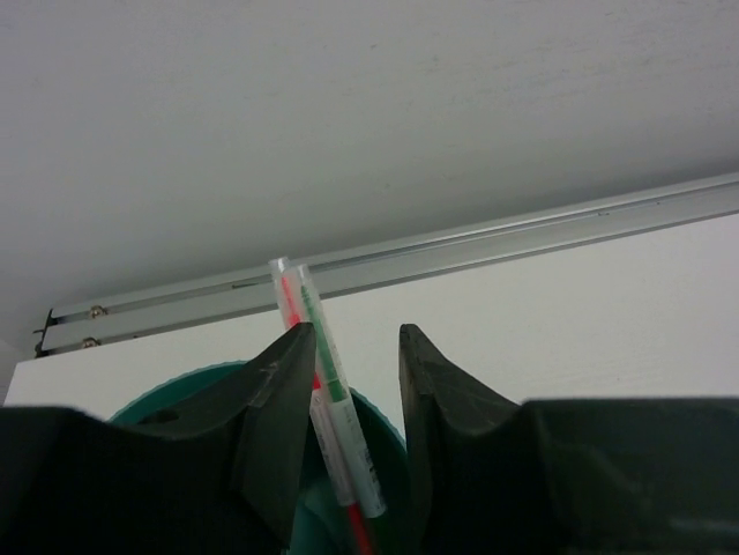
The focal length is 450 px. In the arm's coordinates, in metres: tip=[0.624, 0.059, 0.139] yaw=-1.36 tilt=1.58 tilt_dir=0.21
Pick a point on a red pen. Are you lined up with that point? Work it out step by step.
Red pen: at (289, 305)
Spot straight below the gripper: (386, 463)
Error right in the image ≈ -0.026 m
Error up in the image ≈ 0.017 m
Image right, in the arm's axes = (cos(yaw), sin(yaw)) = (cos(-1.36), sin(-1.36)) = (0.209, -0.978)
Image up, in the arm's axes = (-sin(yaw), cos(yaw)) = (0.978, 0.209)
Move = error right · image right + error up · image up = -0.026 · (0.209, -0.978) + 0.017 · (0.978, 0.209) = (0.011, 0.029) m
New position = tip + move = (0.624, 0.059) + (0.011, 0.029) = (0.635, 0.088) m
Length of the move = √(0.011² + 0.029²) = 0.031 m
Lined up (within 0.02 m)? 0.031 ≥ 0.02, so no
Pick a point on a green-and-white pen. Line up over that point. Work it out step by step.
Green-and-white pen: at (333, 377)
Spot straight below the gripper: (386, 463)
Error right in the image ≈ -0.011 m
Error up in the image ≈ -0.005 m (measured in the arm's xy plane; from this camera angle, the point appears above the landing spot)
Image right, in the arm's axes = (cos(yaw), sin(yaw)) = (cos(-1.36), sin(-1.36)) = (0.209, -0.978)
Image up, in the arm's axes = (-sin(yaw), cos(yaw)) = (0.978, 0.209)
Move = error right · image right + error up · image up = -0.011 · (0.209, -0.978) + (-0.005) · (0.978, 0.209) = (-0.007, 0.010) m
New position = tip + move = (0.624, 0.059) + (-0.007, 0.010) = (0.617, 0.069) m
Length of the move = √((-0.007)² + 0.010²) = 0.012 m
Lined up to begin with (within 0.02 m)? 0.012 < 0.02, so yes
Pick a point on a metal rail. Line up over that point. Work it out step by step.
Metal rail: at (463, 249)
Spot straight below the gripper: (386, 463)
Error right in the image ≈ 0.062 m
Error up in the image ≈ 0.166 m
Image right, in the arm's axes = (cos(yaw), sin(yaw)) = (cos(-1.36), sin(-1.36)) = (0.209, -0.978)
Image up, in the arm's axes = (-sin(yaw), cos(yaw)) = (0.978, 0.209)
Move = error right · image right + error up · image up = 0.062 · (0.209, -0.978) + 0.166 · (0.978, 0.209) = (0.175, -0.026) m
New position = tip + move = (0.624, 0.059) + (0.175, -0.026) = (0.799, 0.033) m
Length of the move = √(0.175² + (-0.026)²) = 0.177 m
Lined up to begin with (within 0.02 m)? 0.177 ≥ 0.02, so no
